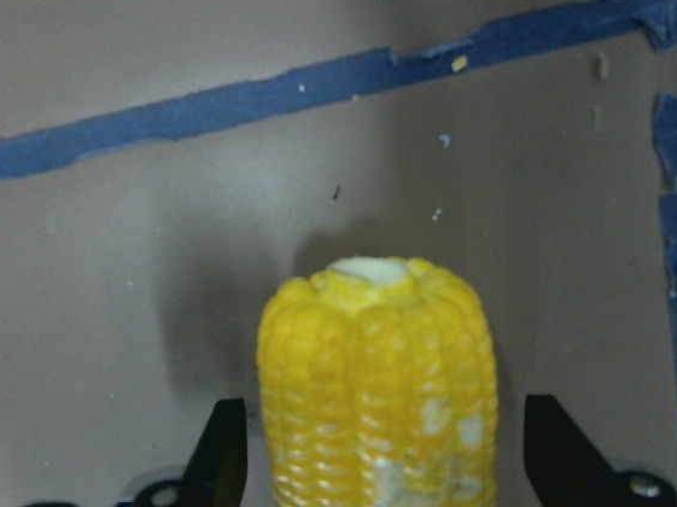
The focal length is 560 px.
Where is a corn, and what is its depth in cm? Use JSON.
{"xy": [377, 355], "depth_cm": 10.8}
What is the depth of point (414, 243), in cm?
13.6
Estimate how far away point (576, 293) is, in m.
0.14
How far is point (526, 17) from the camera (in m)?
0.12
